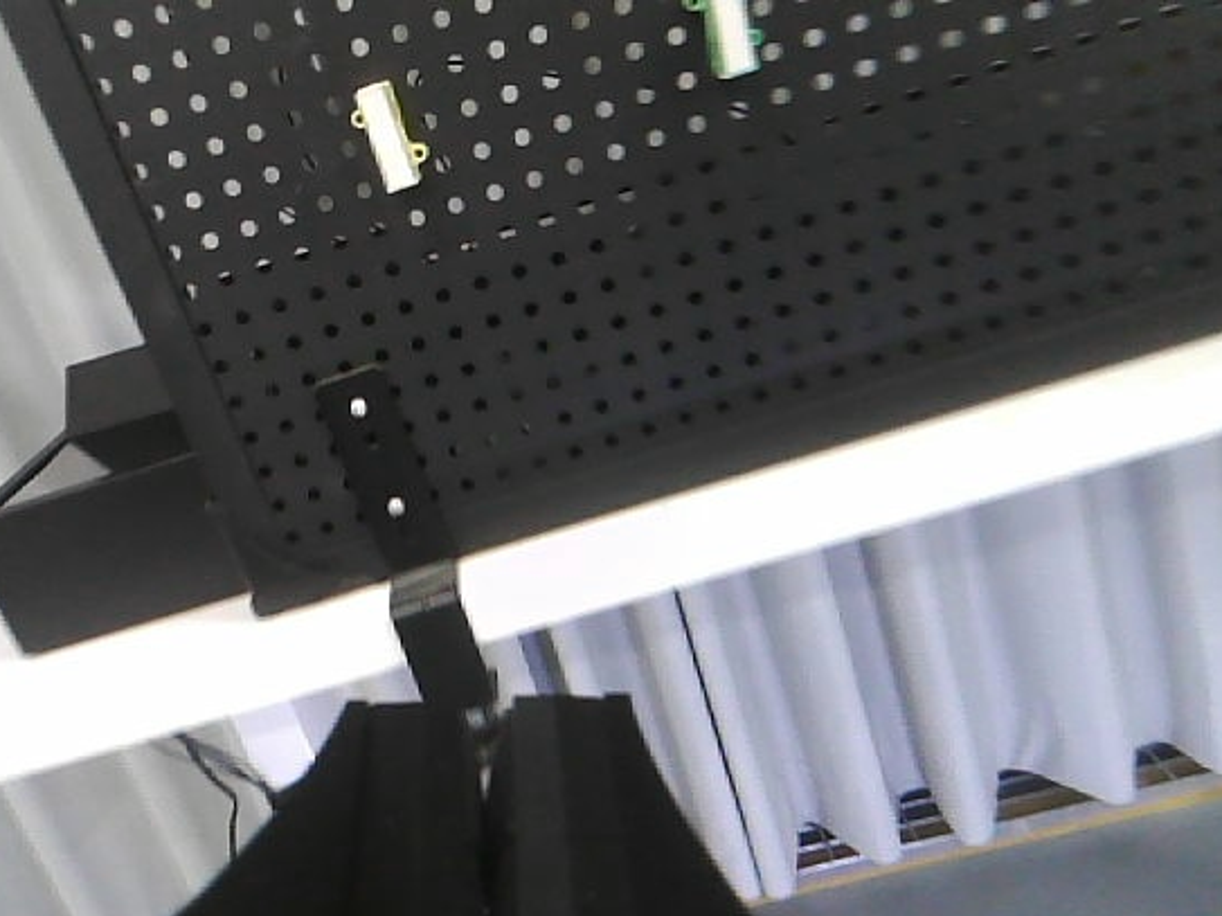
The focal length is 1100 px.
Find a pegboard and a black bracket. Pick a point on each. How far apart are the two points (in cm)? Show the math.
Pegboard: at (653, 280), depth ≈ 43.2 cm
Black bracket: at (363, 417), depth ≈ 45.1 cm
Difference in the image plane ≈ 12.7 cm
Depth difference = 45.1 − 43.2 = 1.9 cm
Distance = √(difference in the image plane² + depth difference²) = √(12.7² + 1.9²) = 12.8 cm
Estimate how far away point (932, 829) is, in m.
1.335
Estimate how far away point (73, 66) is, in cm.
40.7
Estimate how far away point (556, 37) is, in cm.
40.2
